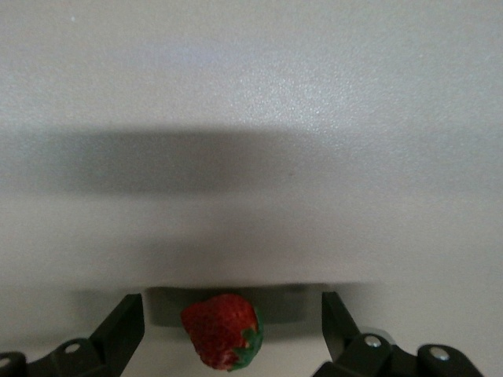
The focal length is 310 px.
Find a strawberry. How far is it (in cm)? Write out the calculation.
Location: (222, 325)
Endpoints: (194, 347), (258, 315)
Span in the image = √((258 − 194)² + (347 − 315)²) = 72 px
Actual span ≈ 3.1 cm
Depth = focal length × actual span / span in the image = 310 × 3.1 / 72 = 13.3 cm
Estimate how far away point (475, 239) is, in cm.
14.9
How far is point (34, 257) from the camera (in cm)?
14.4
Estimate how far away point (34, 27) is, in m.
0.126
